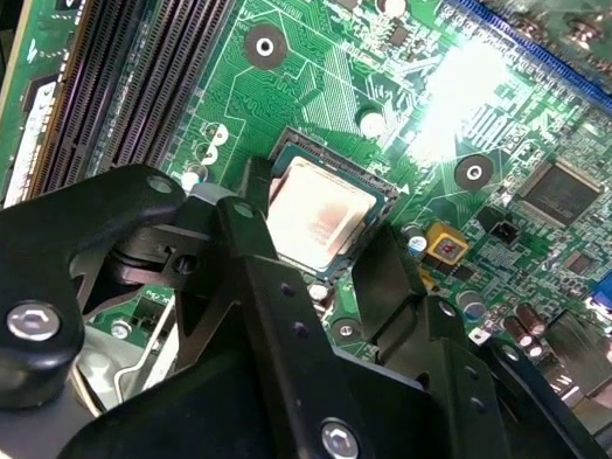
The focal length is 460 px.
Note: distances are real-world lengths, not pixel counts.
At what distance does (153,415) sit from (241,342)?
0.025m

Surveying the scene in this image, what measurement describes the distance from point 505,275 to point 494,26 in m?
0.086

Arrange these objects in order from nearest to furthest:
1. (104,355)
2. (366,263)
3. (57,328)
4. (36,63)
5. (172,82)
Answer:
(57,328) → (36,63) → (172,82) → (366,263) → (104,355)

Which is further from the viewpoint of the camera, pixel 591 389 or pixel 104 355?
pixel 104 355

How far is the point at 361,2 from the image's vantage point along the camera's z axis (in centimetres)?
12.6

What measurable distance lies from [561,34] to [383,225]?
75 mm

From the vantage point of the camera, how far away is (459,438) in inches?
2.99

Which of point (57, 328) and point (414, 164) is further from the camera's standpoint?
point (414, 164)

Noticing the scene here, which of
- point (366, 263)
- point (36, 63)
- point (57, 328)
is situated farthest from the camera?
point (366, 263)

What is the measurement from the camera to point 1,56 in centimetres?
10.1

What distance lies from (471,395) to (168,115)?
109 mm

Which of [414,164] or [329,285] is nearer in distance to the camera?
[414,164]

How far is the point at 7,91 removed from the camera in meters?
0.100

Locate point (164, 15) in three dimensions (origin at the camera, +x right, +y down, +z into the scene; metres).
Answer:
(-0.038, -0.058, 0.124)

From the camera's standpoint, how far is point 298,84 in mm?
136

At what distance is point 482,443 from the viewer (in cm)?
7.7

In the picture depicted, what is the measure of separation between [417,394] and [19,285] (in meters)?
0.072

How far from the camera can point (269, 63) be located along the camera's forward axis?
13.3cm

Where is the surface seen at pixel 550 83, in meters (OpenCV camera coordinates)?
(0.071, -0.042, 0.137)

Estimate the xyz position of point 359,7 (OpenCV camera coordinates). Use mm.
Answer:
(14, -60, 127)

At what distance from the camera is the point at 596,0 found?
0.234 ft

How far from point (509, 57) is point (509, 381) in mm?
88

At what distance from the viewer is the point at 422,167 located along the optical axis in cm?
14.9
